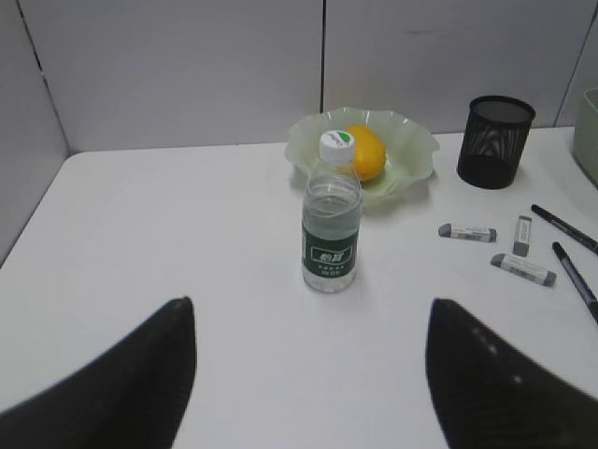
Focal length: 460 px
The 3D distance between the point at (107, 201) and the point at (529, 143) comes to 640 millimeters.
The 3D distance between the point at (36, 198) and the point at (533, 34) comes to 730 millimeters.
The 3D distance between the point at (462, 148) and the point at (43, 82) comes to 592 millimeters.
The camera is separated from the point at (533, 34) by 672 millimeters.
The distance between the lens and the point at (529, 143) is 736 millimeters.
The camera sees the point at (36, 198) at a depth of 613 millimeters.
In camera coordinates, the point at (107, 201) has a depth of 621 millimeters.
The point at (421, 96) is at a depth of 718 millimeters.
